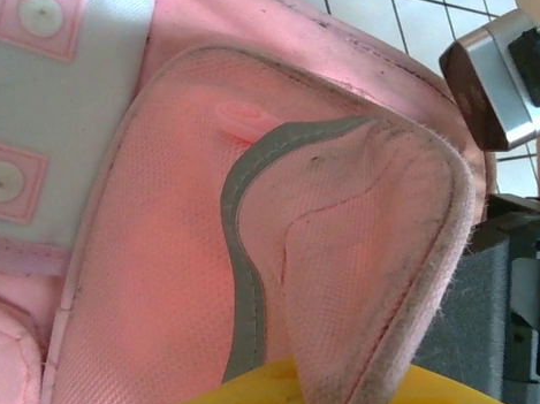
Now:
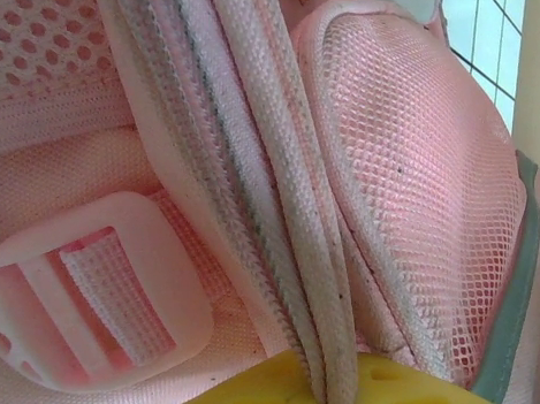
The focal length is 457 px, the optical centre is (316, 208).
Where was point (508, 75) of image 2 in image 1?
hidden
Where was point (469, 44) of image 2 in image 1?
hidden
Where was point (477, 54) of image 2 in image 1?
hidden
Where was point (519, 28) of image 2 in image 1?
hidden
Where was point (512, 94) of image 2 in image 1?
hidden
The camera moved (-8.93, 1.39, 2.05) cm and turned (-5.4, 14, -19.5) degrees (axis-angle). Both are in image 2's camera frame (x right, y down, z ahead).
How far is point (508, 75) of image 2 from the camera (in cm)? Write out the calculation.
Match in image 1: hidden, so can't triangulate
Depth ≈ 66.4 cm
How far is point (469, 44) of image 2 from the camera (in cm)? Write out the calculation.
Match in image 1: hidden, so can't triangulate
Depth ≈ 53.3 cm
